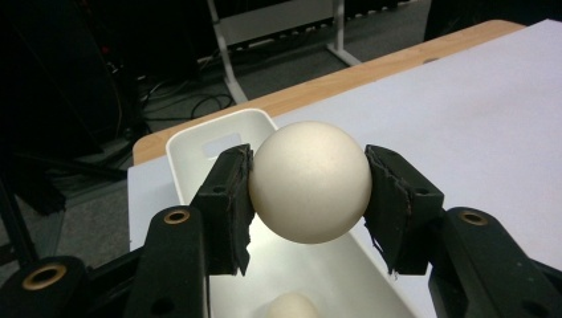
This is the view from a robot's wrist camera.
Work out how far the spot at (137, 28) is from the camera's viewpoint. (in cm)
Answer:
Roughly 158.4 cm from the viewpoint.
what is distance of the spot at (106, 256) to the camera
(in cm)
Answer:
Depth: 104.5 cm.
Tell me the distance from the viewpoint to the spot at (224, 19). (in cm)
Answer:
About 158.9 cm from the camera.
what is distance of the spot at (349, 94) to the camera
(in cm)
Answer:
I'd say 45.3 cm.
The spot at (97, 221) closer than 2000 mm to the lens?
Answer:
yes
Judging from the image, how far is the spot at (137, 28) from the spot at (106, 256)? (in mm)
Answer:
That's roughly 1219 mm.
